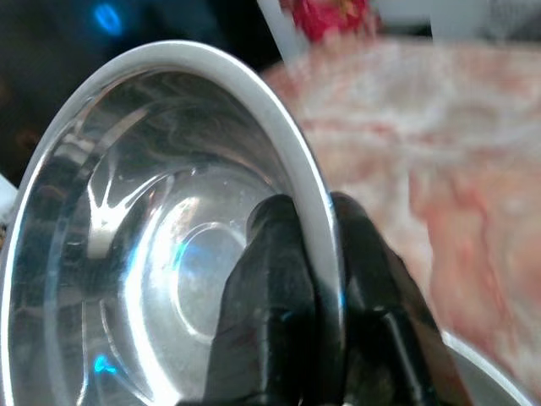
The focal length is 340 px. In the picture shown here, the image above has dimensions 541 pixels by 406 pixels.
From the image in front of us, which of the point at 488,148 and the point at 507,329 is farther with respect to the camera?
the point at 488,148

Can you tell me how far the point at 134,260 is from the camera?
5.68 inches

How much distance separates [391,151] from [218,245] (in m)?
0.264

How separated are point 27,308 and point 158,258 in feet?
0.182

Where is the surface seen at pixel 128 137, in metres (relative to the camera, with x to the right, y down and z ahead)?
(-0.055, -0.024, 0.131)

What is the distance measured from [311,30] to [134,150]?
0.925 metres

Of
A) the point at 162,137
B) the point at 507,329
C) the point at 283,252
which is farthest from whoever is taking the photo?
the point at 507,329

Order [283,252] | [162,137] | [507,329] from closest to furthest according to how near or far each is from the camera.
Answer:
[283,252] < [162,137] < [507,329]

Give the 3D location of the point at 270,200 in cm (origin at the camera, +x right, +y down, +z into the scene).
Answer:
(0.0, 0.0, 7.8)

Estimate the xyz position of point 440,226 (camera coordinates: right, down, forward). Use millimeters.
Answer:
(127, 20, 255)

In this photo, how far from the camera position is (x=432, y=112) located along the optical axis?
1.193 ft

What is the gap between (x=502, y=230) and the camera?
231 mm

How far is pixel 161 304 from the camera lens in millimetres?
137

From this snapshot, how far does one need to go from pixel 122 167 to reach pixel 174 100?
44 millimetres

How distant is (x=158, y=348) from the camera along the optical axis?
13.5cm

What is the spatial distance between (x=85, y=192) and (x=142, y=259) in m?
0.037

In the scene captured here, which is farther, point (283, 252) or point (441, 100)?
point (441, 100)

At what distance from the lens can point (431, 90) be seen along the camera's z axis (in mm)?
394

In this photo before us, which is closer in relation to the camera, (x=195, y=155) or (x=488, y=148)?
(x=195, y=155)

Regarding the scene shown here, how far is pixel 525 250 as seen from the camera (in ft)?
0.703

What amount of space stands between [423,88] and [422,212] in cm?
20.4

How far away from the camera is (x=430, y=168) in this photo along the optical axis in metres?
0.304

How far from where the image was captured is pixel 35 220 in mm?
140
